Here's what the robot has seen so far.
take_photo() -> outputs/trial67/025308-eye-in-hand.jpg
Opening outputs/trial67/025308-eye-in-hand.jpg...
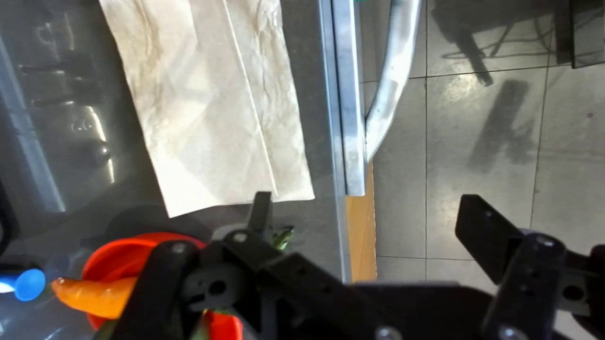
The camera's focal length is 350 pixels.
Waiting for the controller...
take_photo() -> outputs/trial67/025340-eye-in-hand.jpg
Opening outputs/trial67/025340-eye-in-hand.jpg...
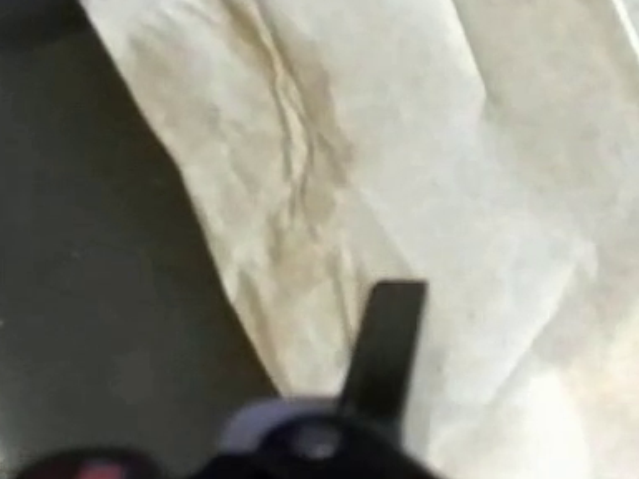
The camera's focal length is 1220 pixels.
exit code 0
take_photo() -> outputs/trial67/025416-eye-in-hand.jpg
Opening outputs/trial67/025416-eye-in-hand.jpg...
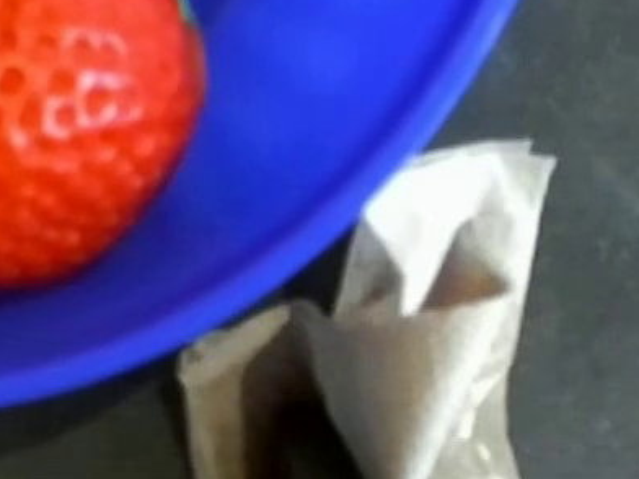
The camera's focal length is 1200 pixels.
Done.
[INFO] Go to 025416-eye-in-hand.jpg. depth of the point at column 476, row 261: 6 in
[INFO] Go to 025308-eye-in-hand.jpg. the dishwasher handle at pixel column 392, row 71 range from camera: 11 in
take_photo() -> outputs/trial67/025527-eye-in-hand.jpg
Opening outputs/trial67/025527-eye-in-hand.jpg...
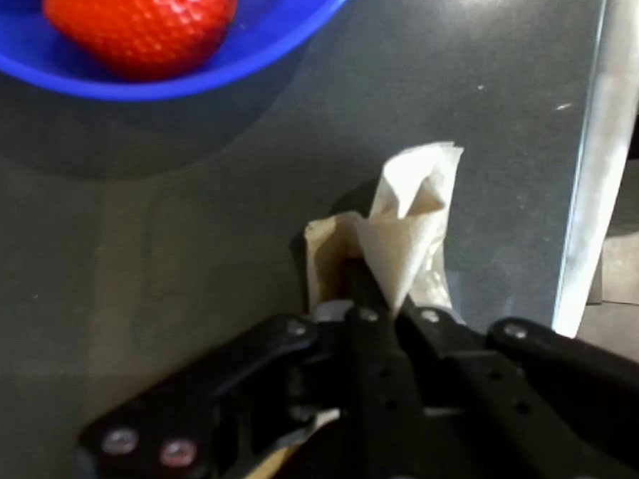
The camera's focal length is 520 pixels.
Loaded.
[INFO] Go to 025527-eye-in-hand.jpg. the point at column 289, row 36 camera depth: 5 in
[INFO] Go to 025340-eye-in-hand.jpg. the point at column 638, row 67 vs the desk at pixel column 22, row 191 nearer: The point at column 638, row 67
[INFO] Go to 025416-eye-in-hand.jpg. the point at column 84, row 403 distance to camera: 7 in
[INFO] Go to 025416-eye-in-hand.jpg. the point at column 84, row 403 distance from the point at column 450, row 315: 2 in
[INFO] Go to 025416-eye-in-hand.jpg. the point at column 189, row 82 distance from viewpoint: 5 in
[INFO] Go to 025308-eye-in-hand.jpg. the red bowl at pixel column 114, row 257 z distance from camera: 11 in
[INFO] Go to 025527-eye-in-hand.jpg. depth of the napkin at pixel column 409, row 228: 5 in
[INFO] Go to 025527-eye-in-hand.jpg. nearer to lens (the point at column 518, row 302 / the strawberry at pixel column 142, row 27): The strawberry at pixel column 142, row 27
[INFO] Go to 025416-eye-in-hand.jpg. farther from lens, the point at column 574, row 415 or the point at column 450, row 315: The point at column 574, row 415
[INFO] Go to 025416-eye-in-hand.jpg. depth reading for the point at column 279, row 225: 5 in
